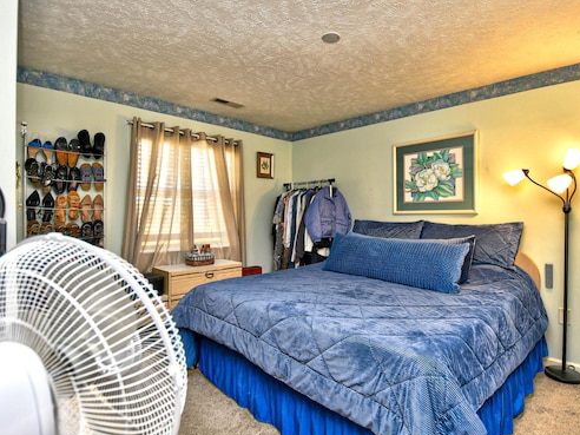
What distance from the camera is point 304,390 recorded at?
1516mm

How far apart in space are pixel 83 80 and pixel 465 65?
3040 millimetres

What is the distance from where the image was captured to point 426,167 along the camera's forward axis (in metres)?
3.20

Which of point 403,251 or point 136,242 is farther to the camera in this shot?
point 136,242

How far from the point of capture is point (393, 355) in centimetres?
126

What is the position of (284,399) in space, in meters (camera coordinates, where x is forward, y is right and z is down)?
(1.76, -0.02, 0.91)

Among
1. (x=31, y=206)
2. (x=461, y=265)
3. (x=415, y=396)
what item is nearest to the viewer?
(x=415, y=396)

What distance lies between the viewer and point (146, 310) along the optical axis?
1.74 ft

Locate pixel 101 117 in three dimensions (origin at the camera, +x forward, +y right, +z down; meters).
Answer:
(3.11, -1.63, -0.88)

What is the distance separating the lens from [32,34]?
7.24ft

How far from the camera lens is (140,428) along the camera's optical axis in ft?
1.81

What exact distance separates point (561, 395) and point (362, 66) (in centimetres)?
254

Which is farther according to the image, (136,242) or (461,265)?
(136,242)

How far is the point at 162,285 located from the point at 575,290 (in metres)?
3.27

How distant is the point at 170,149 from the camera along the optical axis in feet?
11.4

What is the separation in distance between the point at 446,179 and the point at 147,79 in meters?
2.70

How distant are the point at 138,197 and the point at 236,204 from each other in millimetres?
1035

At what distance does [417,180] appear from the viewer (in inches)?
128

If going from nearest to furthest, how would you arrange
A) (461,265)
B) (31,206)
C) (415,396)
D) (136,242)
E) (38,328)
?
(38,328) → (415,396) → (461,265) → (31,206) → (136,242)

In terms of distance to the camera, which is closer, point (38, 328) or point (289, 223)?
point (38, 328)

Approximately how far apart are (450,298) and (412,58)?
1636 mm

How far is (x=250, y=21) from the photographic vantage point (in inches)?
77.6

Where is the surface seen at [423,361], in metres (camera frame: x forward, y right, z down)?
(1.20, 0.47, 0.51)
